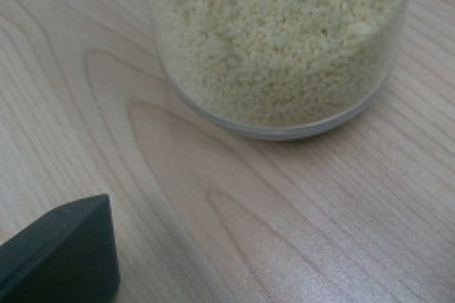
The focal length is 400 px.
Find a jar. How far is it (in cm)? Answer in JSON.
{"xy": [278, 46], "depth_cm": 9.2}
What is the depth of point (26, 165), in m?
0.120
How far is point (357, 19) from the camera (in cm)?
9.3
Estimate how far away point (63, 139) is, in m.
0.124
